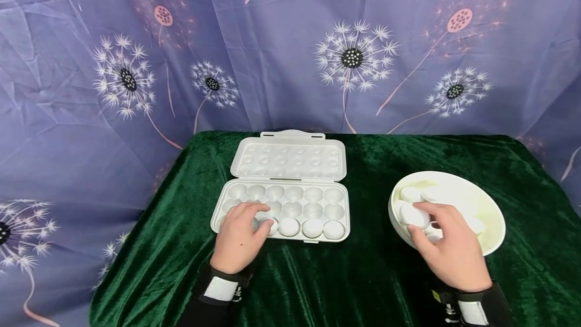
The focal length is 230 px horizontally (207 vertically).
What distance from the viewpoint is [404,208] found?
396mm

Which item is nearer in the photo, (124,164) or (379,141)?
(124,164)

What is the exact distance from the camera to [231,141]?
74.7 cm

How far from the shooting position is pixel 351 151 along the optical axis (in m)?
0.678

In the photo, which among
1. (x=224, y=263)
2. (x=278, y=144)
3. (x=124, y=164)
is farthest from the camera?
(x=278, y=144)

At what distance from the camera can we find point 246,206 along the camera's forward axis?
0.430m

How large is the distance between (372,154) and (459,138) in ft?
0.870

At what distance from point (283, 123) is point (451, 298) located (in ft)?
1.903

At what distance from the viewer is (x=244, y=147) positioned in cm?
68.0

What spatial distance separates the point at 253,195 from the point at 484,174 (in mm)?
591

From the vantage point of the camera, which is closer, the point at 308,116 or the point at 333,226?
the point at 333,226

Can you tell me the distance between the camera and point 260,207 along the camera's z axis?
0.443 m

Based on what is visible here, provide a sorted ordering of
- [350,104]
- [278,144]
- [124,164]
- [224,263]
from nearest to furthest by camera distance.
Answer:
[224,263]
[124,164]
[350,104]
[278,144]

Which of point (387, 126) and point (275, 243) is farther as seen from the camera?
point (387, 126)

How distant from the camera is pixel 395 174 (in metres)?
0.609

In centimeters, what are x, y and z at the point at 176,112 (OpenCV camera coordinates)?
(-32.2, -15.9, 66.9)

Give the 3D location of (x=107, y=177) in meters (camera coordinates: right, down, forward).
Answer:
(-0.343, 0.030, 0.444)

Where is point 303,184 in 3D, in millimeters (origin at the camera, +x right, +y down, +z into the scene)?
(32, 59, 575)

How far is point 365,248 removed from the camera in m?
0.487

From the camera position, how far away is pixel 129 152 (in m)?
0.492

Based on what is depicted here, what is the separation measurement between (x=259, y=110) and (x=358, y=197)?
38.4cm

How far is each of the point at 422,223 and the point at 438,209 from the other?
1.80 inches

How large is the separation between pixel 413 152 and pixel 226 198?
52.6cm
